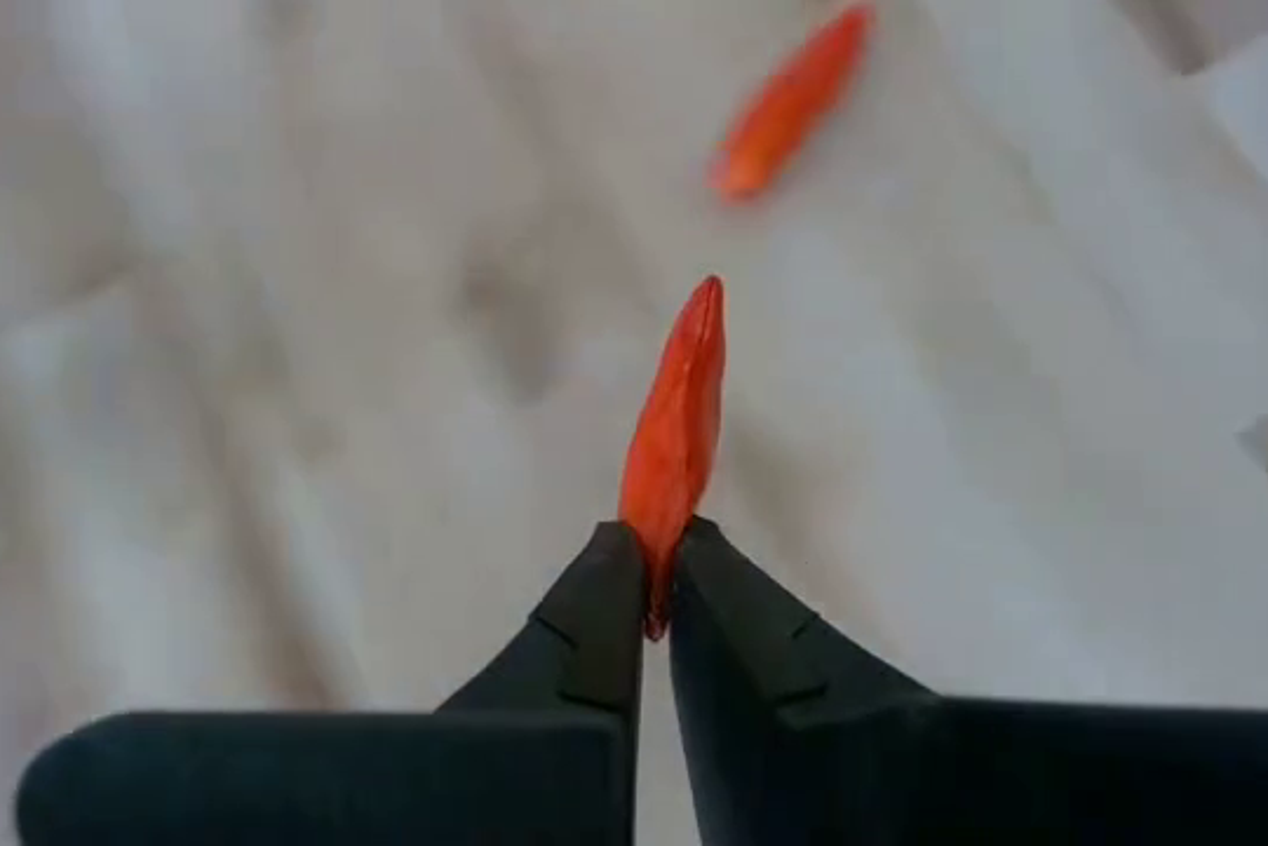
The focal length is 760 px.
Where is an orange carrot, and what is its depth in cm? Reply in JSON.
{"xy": [801, 92], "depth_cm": 16.5}
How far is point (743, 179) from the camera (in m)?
0.164
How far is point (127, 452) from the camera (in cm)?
16.7
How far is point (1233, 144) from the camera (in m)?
0.160
